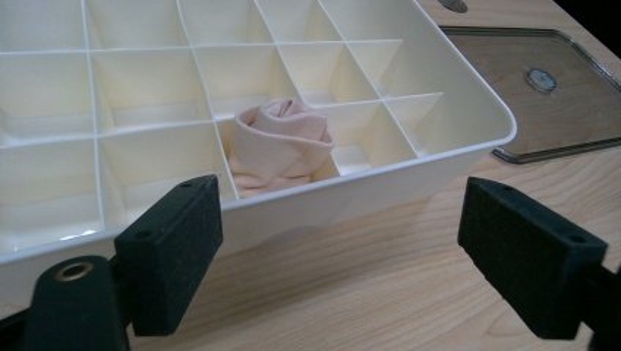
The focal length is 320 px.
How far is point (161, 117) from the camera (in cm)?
22.3
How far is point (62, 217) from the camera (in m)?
0.175
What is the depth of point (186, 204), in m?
0.075
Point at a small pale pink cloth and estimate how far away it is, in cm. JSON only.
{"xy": [283, 142], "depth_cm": 16.0}
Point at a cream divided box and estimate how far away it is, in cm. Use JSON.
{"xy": [132, 75], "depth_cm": 20.1}
